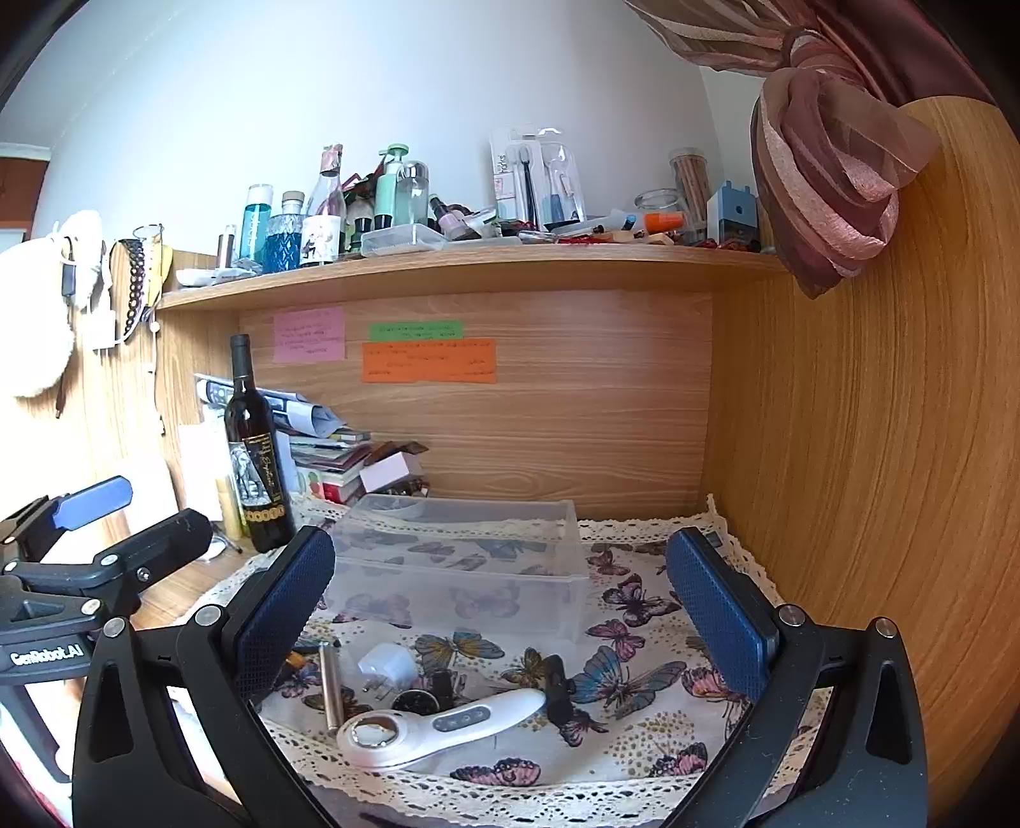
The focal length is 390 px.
Does the orange note at (437, 360) measure wider than 40 mm across? Yes or no? yes
nearer the camera? the white rounded gadget at (373, 740) or the orange note at (437, 360)
Reply in plain English. The closer one is the white rounded gadget.
Which of the dark wine bottle at (249, 418) or the butterfly-print cloth at (653, 706) is the shorter distance from the camera? Reply in plain English. Looks like the butterfly-print cloth.
